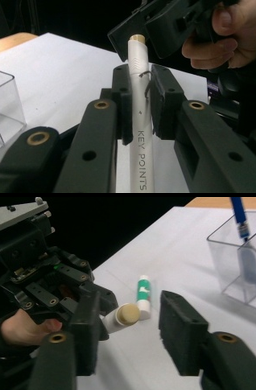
Measured from the camera, the closer of the spot at pixel (x=10, y=346) and the green-labelled tube at pixel (x=144, y=295) is the spot at pixel (x=10, y=346).
Seen from the camera, the spot at pixel (x=167, y=294) lies at a depth of 9.8 centimeters.
The distance between the lens and the spot at pixel (x=195, y=261) is 38.6 centimeters.
Measured point to point, the green-labelled tube at pixel (x=144, y=295) and the spot at pixel (x=183, y=379) are 15.5 centimeters apart.
The distance from the camera to the spot at pixel (x=183, y=251) comes out to 42.6 centimeters.
The camera is separated from the spot at pixel (x=159, y=359) by 27.3 centimeters.
Between the spot at pixel (x=10, y=346) and the spot at pixel (x=183, y=251), the distance is 37.4 centimeters.
